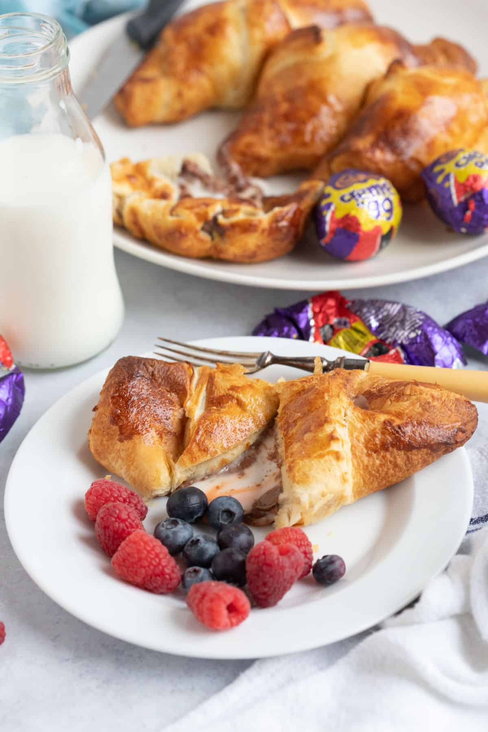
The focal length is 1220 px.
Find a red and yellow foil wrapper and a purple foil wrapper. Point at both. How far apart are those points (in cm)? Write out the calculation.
Red and yellow foil wrapper: at (366, 329), depth ≈ 59.7 cm
Purple foil wrapper: at (410, 332), depth ≈ 58.8 cm
Offset in the image plane ≈ 2.1 cm
Depth offset = 59.7 − 58.8 = 0.9 cm
Straight-line distance = √(offset in the image plane² + depth offset²) = √(2.1² + 0.9²) = 2.3 cm
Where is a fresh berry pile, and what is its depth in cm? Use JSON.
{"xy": [202, 552], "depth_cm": 47.0}
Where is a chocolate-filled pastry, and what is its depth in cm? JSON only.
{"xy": [244, 432], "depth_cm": 51.5}
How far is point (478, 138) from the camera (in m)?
0.666
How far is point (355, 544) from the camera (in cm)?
48.9
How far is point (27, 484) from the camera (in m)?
0.505
